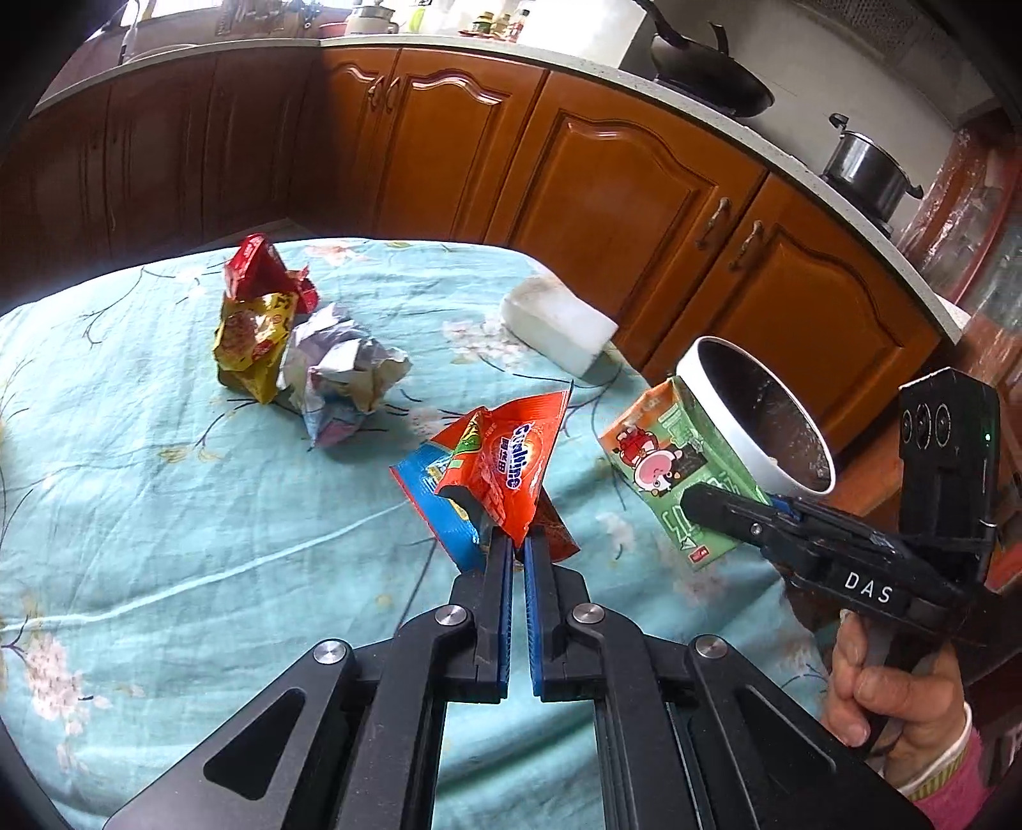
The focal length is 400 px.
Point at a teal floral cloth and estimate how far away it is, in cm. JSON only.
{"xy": [190, 534], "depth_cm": 12.7}
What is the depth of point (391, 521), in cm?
17.2
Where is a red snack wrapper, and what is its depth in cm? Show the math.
Position in the image: (495, 471)
Endpoints: (478, 530), (514, 400)
Size in the image = √((514 − 478)² + (530 − 400)²) = 135 px
True size ≈ 4.5 cm
Depth = focal length × true size / size in the image = 400 × 4.5 / 135 = 13.3 cm
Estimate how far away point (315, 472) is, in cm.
17.3
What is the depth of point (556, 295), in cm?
29.0
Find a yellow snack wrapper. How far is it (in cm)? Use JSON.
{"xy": [253, 329], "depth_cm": 16.8}
